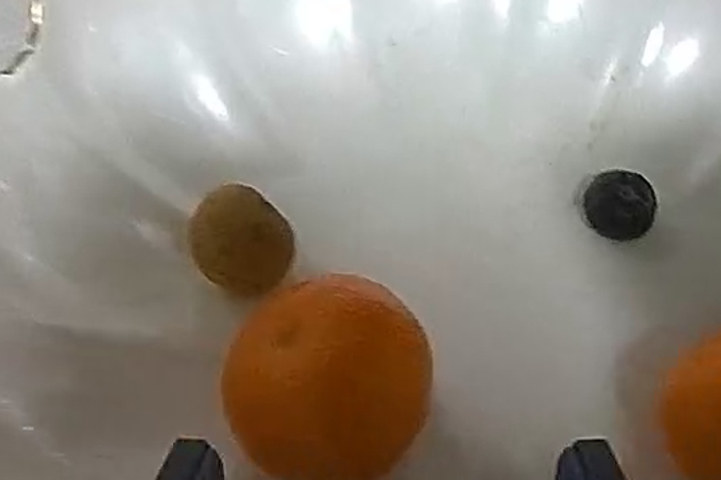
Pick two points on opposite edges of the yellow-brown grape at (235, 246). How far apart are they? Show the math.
Real size ≈ 2.4 cm
Edges: (206, 276), (274, 208)
Apparent size = √((274 − 206)² + (276 − 208)²) = 96 px
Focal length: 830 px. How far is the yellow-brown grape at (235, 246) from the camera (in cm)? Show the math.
Distance from the camera = focal length × real size ÷ apparent size = 830 × 2.4 ÷ 96 = 20.8 cm
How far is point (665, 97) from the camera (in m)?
0.26
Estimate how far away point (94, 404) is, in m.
0.17
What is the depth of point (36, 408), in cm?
15.9
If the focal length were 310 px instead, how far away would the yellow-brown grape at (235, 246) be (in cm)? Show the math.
Distance from the camera = focal length × real size ÷ apparent size = 310 × 2.4 ÷ 96 = 7.8 cm
